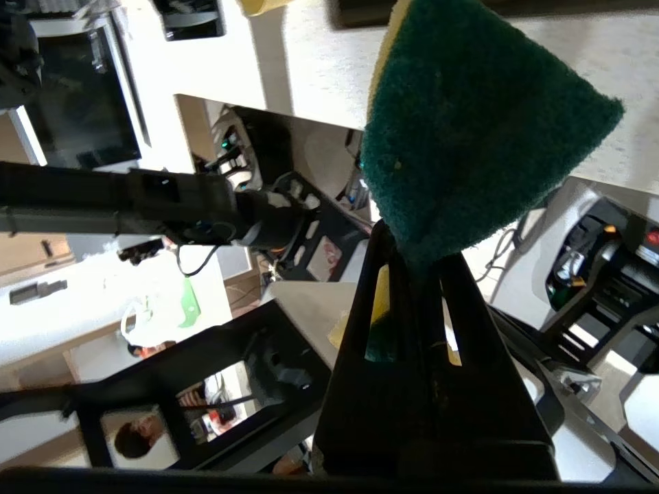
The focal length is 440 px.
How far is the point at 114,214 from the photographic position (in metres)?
0.499

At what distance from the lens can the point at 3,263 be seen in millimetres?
3009

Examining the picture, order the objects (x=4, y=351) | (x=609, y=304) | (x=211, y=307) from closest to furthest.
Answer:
1. (x=609, y=304)
2. (x=211, y=307)
3. (x=4, y=351)

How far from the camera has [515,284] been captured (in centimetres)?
114.0

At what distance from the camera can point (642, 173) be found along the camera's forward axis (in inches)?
9.91

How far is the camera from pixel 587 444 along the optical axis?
0.371 m

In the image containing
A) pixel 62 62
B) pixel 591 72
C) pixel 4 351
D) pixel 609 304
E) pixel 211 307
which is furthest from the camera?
pixel 4 351

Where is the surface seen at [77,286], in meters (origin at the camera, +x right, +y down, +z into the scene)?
(-1.721, 0.271, 3.192)

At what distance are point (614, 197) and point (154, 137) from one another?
123.2cm

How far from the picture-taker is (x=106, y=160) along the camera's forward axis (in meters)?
1.386

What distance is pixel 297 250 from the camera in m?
0.686

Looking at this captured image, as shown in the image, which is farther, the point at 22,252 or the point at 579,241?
the point at 22,252

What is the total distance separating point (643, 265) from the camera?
86.0 centimetres

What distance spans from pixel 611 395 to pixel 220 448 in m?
1.098

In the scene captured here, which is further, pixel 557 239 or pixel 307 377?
pixel 557 239

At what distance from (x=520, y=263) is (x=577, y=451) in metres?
0.795

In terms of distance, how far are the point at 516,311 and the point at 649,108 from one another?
1.017m

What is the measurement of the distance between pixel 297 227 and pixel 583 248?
2.286 ft

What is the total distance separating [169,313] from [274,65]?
4.099 ft

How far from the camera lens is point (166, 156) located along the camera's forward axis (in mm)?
1343

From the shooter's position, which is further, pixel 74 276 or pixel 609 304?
pixel 74 276

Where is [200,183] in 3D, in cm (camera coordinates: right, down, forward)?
(-15.6, -7.8, 55.7)

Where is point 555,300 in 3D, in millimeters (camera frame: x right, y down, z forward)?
(563, 134, 1061)
